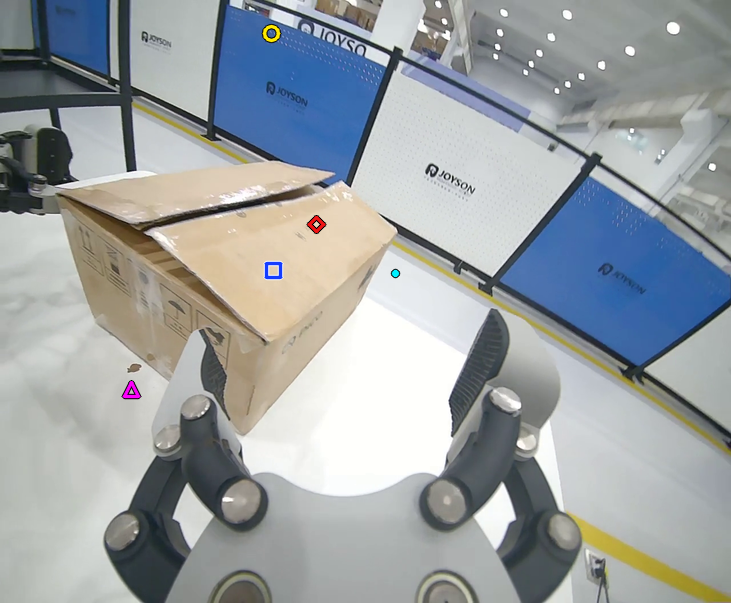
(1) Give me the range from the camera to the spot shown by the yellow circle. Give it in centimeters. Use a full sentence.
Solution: The camera is separated from the spot shown by the yellow circle by 199.0 centimetres.
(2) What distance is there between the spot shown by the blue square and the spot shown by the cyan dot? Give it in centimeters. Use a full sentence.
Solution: The spot shown by the blue square and the spot shown by the cyan dot sit about 182.8 centimetres from each other.
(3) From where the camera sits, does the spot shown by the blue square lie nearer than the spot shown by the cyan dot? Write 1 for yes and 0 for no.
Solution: 1
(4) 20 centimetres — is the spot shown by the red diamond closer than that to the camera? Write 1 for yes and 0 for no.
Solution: 0
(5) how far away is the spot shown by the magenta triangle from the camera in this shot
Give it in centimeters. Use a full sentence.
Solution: The camera sees the spot shown by the magenta triangle at a depth of 28.6 centimetres.
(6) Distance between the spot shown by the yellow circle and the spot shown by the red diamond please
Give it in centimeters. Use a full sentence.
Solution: distance from the spot shown by the yellow circle to the spot shown by the red diamond is roughly 268.7 centimetres
